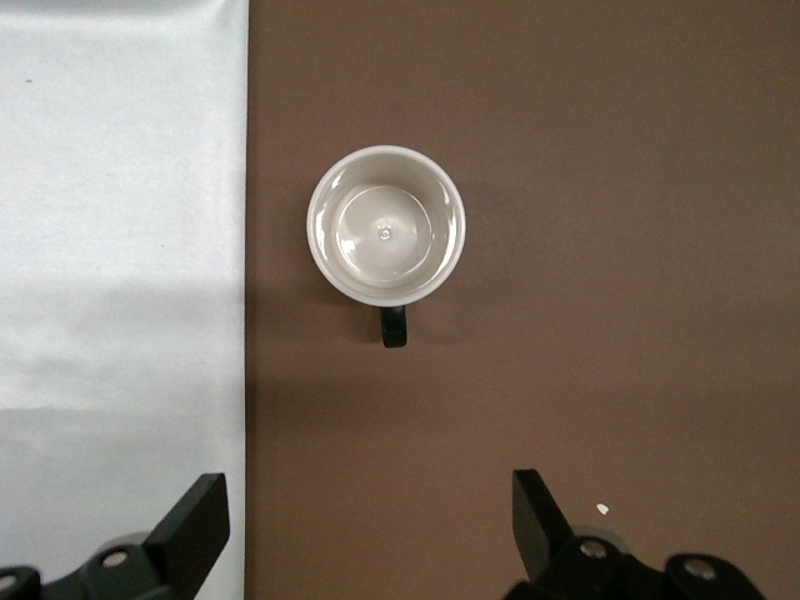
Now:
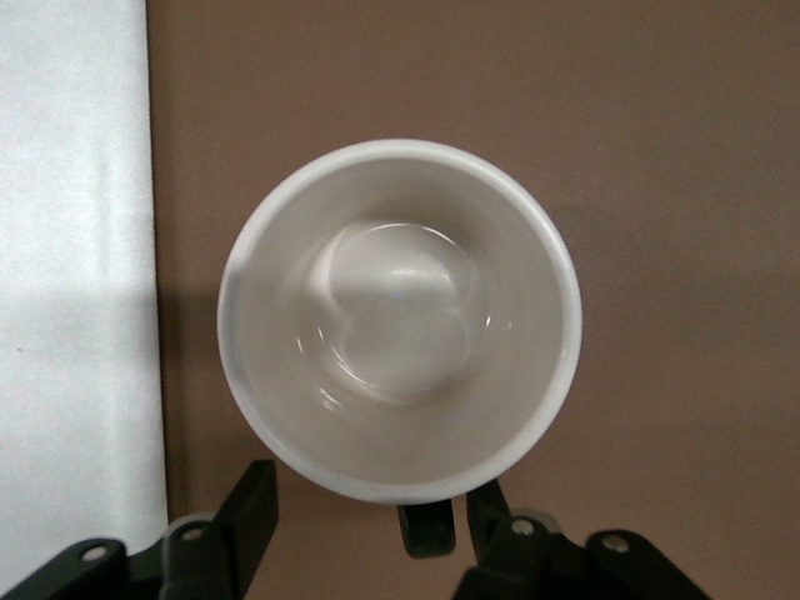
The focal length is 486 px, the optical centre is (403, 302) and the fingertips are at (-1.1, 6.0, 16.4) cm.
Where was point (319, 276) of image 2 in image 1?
[340, 214]
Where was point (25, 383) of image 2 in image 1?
[164, 265]
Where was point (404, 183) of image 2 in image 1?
[390, 164]
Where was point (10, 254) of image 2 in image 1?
[159, 190]
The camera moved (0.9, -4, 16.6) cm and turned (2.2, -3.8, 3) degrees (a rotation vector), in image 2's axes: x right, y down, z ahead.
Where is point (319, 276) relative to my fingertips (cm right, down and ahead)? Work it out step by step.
Same point in image 1: (340, 214)
Lens distortion: small
Corrected for the turn = (340, 214) rotated by (-2.2, 3.8, -3) degrees = (369, 236)
Parallax in x = 369 - 319 = 50 px
Pixels from centre = 369 - 403 = -34 px
Depth = (focal length × move right - pixels from centre × move ahead) / parallax = (486 × 0.9 - (-34) × 16.6) / 50 = (437.4 - (-564.4)) / 50 = 1001.8 / 50 = 20.0 cm
Right of the camera = (x - centre x) × depth / focal length = (319 - 403) × 20.0 / 486 = -3.5 cm
Down from the camera = (y - centre y) × depth / focal length = (276 - 302) × 20.0 / 486 = -1.1 cm
Offset = (right, down, depth) - fingertips = (-3.5, -1.1, 20.0) - (-1.1, 6.0, 16.4) = (-2.4, -7.1, 3.6) cm
Would closing now pinch that exact spot? no
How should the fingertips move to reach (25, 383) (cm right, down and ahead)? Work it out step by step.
Same point in image 1: (164, 265)
Lens distortion: small
Corrected for the turn = (164, 265) rotated by (-2.2, 3.8, -3) degrees = (202, 296)
Parallax in x = 202 - 25 = 177 px
Pixels from centre = 202 - 403 = -201 px
Depth = (focal length × move right - pixels from centre × move ahead) / parallax = (486 × 0.9 - (-201) × 16.6) / 177 = (437.4 - (-3336.6)) / 177 = 3774 / 177 = 21.3 cm
Right of the camera ≈ -16.8 cm
Down from the camera ≈ 3.6 cm
Offset = (right, down, depth) - fingertips = (-16.8, 3.6, 21.3) - (-1.1, 6.0, 16.4) = (-15.7, -2.4, 4.9) cm
Would closing now pinch that exact spot? no
